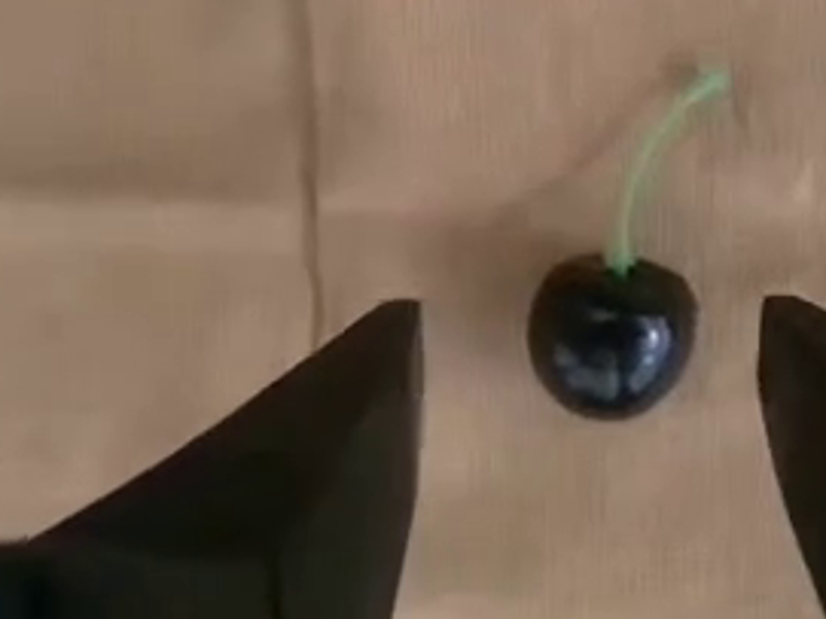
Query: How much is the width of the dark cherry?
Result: 2.4 centimeters
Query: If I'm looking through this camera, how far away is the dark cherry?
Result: 14.5 centimeters
